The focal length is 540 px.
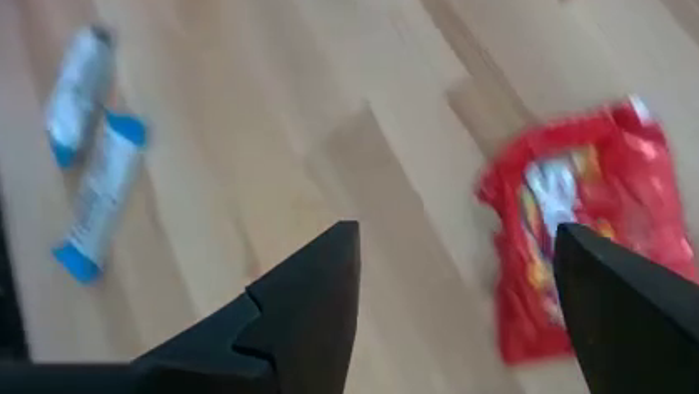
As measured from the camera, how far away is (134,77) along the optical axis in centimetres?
33.1

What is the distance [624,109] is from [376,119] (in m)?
0.10

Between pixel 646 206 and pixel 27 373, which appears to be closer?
pixel 27 373

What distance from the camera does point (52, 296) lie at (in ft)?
1.17

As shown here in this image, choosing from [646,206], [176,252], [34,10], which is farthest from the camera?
[34,10]

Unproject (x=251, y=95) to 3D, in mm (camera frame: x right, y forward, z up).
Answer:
(-48, 274, 50)

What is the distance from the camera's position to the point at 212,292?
0.913 ft

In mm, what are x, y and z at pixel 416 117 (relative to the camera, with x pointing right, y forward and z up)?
(27, 218, 32)

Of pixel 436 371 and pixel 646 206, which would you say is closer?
pixel 646 206

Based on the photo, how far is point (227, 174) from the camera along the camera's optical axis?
279 mm

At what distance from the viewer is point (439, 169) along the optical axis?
21.1 cm

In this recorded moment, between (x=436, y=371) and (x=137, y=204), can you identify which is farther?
(x=137, y=204)

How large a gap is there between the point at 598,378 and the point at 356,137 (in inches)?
6.43

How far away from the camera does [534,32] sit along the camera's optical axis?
19.1cm

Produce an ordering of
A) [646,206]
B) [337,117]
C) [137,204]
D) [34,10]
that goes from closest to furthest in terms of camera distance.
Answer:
[646,206] → [337,117] → [137,204] → [34,10]

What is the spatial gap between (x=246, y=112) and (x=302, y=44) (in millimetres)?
45

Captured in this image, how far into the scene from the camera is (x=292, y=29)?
10.30 inches

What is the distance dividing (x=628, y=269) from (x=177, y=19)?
29.4 cm

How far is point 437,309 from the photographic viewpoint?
0.679 ft

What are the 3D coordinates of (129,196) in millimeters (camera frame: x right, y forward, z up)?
(-122, 323, 1)

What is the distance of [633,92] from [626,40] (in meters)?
0.02

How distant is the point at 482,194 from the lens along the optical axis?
0.629ft

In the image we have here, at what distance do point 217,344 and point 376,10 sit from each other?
0.20 metres
